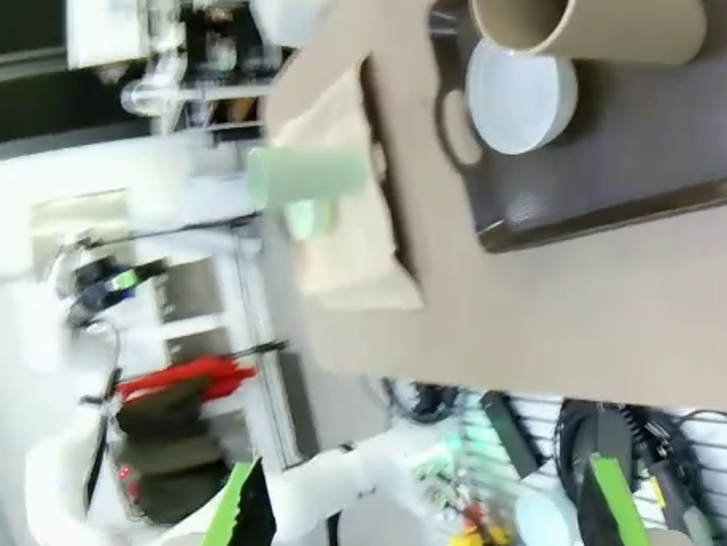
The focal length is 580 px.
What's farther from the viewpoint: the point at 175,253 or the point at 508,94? the point at 175,253
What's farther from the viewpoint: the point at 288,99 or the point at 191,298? the point at 191,298
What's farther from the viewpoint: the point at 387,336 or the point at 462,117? the point at 387,336
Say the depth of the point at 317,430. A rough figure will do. 4.00 m
